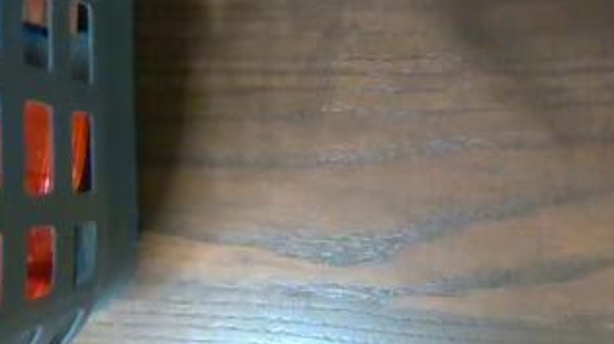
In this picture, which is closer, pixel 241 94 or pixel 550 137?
pixel 550 137

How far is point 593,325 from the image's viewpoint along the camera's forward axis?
20.7 cm

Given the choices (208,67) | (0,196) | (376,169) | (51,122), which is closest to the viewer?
(0,196)

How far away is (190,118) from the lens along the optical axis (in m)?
0.257

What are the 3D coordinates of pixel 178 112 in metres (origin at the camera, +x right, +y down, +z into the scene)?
(-0.049, -0.023, 0.258)

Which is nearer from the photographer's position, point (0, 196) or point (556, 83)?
point (0, 196)

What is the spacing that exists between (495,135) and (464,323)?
0.223 feet

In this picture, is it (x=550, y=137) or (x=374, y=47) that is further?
(x=374, y=47)

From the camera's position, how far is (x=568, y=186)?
0.212 metres

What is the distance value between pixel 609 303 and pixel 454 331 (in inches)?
2.14

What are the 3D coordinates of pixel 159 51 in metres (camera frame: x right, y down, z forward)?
(-0.057, -0.047, 0.262)

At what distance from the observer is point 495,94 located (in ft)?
0.724

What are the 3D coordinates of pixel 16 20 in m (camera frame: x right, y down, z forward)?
(-0.077, -0.040, 0.182)

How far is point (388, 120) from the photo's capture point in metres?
0.232

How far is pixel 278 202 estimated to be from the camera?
24.4cm

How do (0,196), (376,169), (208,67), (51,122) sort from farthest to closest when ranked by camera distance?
1. (208,67)
2. (376,169)
3. (51,122)
4. (0,196)

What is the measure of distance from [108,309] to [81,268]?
0.194 ft

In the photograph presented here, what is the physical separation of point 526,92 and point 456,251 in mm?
61

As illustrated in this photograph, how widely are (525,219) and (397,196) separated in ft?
0.151

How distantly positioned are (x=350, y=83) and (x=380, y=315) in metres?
0.087

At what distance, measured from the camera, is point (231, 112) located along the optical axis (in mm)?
251

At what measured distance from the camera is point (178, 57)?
0.850 ft

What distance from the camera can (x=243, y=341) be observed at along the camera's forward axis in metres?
0.247
